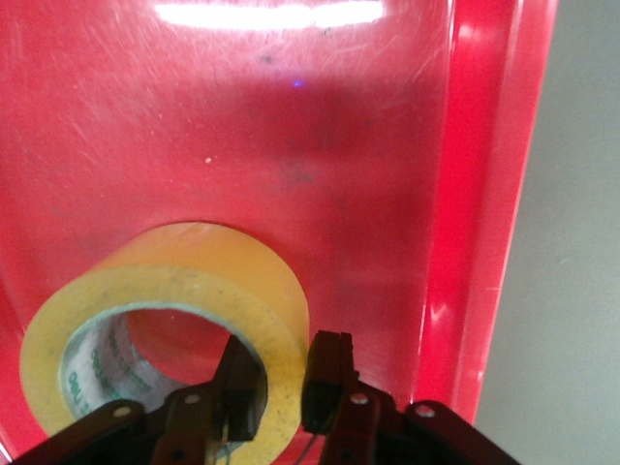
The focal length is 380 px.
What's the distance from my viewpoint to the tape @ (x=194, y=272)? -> 4.8 inches.
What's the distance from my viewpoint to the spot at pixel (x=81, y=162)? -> 6.5 inches.
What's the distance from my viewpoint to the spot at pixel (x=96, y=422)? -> 3.8 inches.
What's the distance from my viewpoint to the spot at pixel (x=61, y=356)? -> 5.1 inches.
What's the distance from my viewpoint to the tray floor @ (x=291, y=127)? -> 6.3 inches.
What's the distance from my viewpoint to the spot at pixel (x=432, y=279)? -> 7.4 inches.
